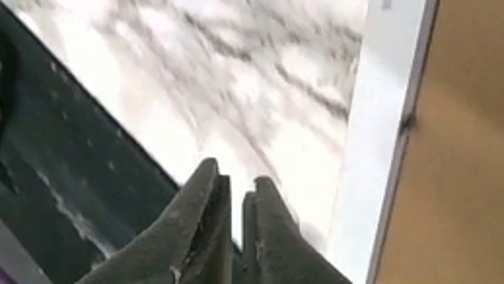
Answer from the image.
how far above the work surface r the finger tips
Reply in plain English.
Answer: The tips are 70 mm up.
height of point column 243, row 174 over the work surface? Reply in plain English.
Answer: It's 0 mm up.
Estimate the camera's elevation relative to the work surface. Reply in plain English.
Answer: The camera is at 160 mm.
